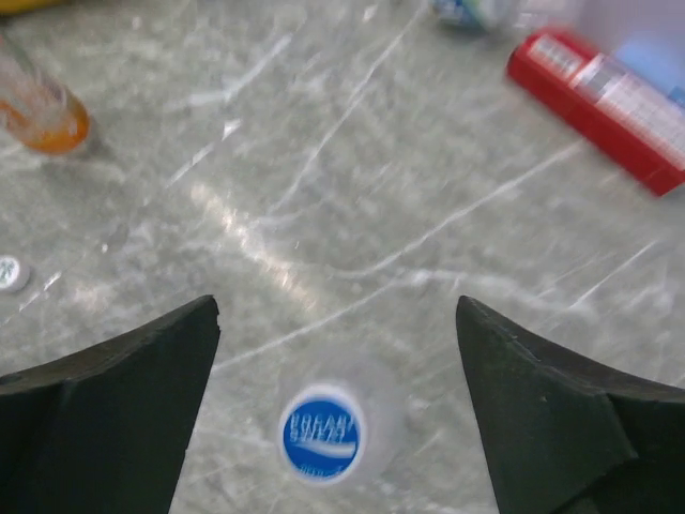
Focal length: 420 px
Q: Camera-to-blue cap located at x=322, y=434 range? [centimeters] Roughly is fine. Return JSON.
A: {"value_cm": 13}
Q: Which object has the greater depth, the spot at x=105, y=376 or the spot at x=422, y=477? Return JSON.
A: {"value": "spot at x=422, y=477"}
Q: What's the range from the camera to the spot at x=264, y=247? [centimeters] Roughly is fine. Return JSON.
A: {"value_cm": 37}
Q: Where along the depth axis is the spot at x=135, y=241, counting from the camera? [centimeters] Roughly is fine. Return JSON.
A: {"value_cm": 38}
